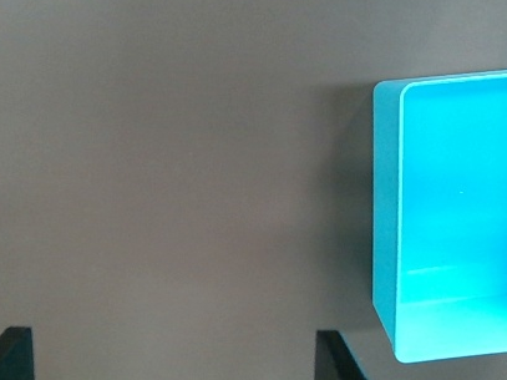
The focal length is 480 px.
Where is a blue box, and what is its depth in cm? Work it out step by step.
Pixel: (491, 157)
Endpoints: (489, 72), (489, 353)
Span in pixels = 353 − 72 = 281 px
Real span ≈ 31.8 cm
Depth = focal length × real span / span in pixels = 480 × 31.8 / 281 = 54.3 cm
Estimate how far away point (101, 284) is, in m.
0.621
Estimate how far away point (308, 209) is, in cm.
60.4
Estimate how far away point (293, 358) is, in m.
0.659
